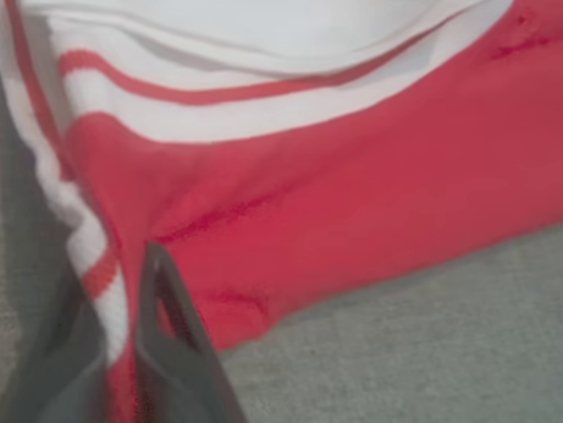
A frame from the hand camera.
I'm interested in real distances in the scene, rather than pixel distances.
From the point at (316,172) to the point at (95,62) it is 5.9 cm.
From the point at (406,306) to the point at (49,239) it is 8.6 cm.
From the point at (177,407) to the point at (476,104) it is 15.1 cm.
